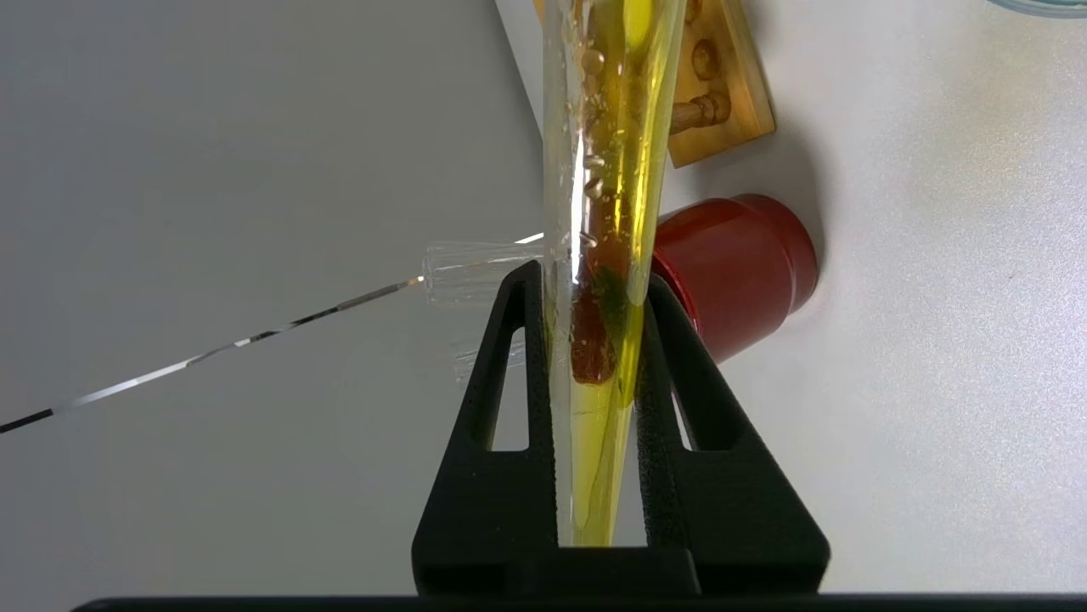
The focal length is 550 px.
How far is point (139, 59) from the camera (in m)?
0.336
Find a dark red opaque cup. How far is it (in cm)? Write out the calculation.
Location: (734, 252)
Edge pixels: (697, 204), (780, 324)
Size in pixels = sqrt((780 - 697)**2 + (324 - 204)**2) = 146 px
True size ~ 7.1 cm
Depth = focal length * true size / size in pixels = 550 * 7.1 / 146 = 26.7 cm
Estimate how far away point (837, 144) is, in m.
0.242
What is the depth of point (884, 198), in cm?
23.4
